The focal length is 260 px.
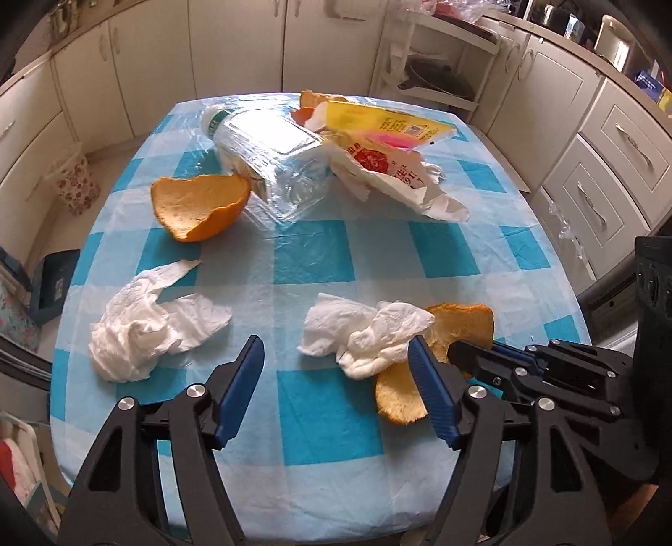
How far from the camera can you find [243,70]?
727 millimetres

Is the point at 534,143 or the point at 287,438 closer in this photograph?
the point at 287,438

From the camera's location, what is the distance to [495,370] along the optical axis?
10.9 cm

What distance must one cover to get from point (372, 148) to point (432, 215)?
0.331 feet

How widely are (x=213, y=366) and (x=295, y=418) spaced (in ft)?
0.183

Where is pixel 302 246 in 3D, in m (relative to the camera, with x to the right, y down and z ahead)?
(-0.023, -0.019, 0.184)

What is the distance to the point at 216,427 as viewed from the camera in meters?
0.062

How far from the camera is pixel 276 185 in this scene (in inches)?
6.47

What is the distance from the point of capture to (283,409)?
126 millimetres

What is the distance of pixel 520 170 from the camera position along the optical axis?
638 mm

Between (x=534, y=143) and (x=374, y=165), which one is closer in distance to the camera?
(x=374, y=165)

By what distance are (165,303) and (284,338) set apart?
83 millimetres

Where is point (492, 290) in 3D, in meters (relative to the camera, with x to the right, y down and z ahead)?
(0.129, 0.013, 0.184)

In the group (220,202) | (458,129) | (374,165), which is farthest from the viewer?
(458,129)

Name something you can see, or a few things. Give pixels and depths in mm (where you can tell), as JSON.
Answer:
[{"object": "checked tablecloth", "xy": [311, 261], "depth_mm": 179}, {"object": "clear plastic bottle", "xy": [273, 160]}, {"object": "printed paper wrapper", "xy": [387, 168]}]

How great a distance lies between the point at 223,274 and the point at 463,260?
0.185 m

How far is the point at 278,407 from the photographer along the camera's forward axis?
0.127 meters

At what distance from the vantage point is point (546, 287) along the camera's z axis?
192mm
